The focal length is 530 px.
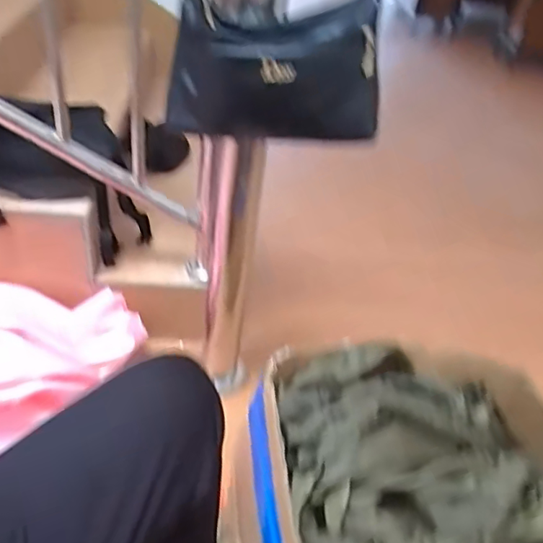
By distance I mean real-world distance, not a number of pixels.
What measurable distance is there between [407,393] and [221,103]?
46.4 centimetres

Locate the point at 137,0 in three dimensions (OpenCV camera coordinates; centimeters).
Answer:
(-44.0, -88.9, 169.6)

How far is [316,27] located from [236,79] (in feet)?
0.358

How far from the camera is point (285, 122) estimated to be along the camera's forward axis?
65.0 cm

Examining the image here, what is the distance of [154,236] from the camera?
1.184 meters

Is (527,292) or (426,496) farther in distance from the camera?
(527,292)

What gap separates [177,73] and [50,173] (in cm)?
44.2

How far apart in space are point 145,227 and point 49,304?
0.270 metres

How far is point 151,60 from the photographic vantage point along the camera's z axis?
1.756 meters

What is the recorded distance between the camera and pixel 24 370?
2.776ft

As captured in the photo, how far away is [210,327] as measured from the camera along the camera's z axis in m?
1.102

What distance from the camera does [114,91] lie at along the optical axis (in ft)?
5.900

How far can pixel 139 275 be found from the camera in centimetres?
109.0

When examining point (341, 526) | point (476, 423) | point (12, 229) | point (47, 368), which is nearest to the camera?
point (341, 526)

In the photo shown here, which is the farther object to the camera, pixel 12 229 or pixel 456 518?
pixel 12 229

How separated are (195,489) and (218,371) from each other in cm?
61.8

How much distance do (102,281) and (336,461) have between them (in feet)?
2.128

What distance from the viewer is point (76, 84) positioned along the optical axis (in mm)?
1767

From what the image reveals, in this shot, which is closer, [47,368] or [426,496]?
[426,496]

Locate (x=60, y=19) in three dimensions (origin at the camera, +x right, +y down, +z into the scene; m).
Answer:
(-0.685, -0.819, 1.664)

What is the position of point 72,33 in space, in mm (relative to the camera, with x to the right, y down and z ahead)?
(-651, -779, 1684)

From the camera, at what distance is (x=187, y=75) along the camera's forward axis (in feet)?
2.164

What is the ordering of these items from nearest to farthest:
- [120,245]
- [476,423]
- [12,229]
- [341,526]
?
[341,526], [476,423], [12,229], [120,245]
